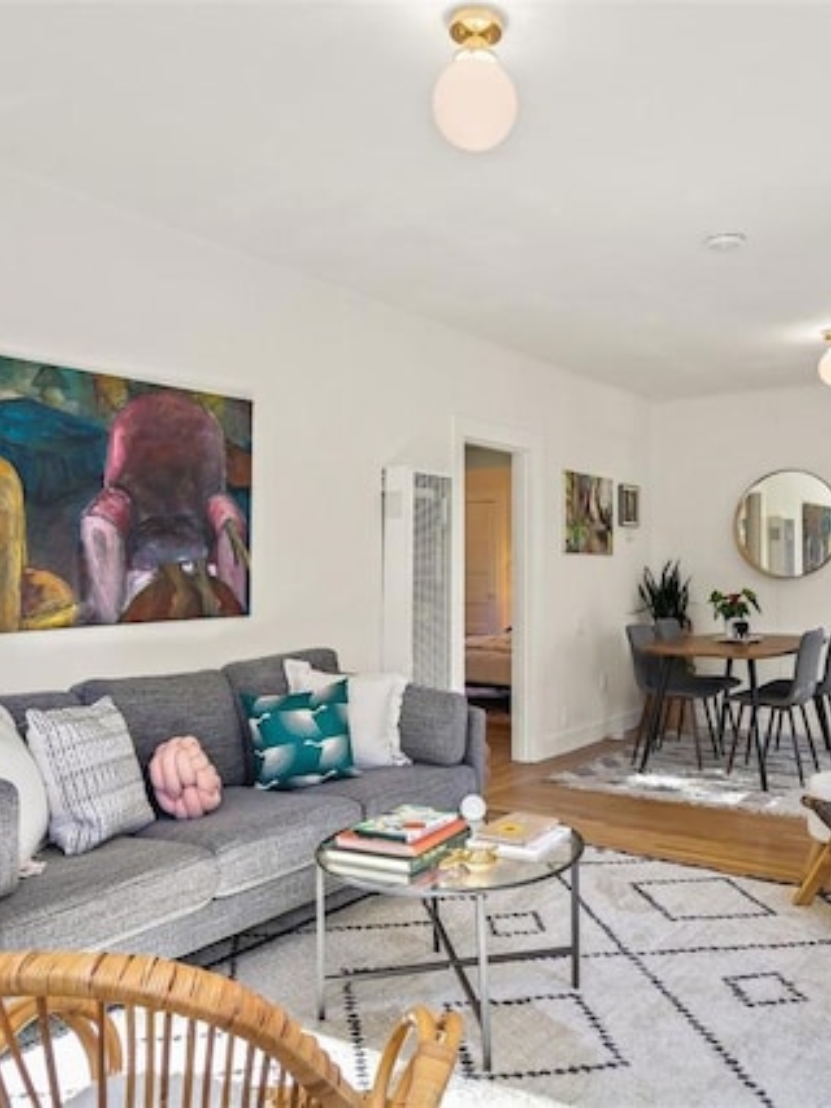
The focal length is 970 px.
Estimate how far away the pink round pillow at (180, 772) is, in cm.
298.6
